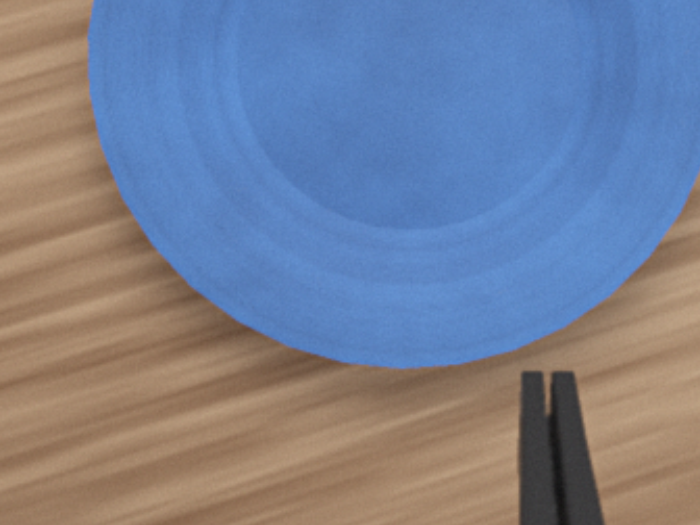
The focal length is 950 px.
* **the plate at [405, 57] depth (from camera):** 0.331 meters
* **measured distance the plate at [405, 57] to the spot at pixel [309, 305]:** 0.092 meters
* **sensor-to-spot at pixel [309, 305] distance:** 0.320 meters
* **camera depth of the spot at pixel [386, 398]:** 0.335 meters
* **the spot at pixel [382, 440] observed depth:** 0.335 meters
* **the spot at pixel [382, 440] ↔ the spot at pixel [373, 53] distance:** 0.134 meters
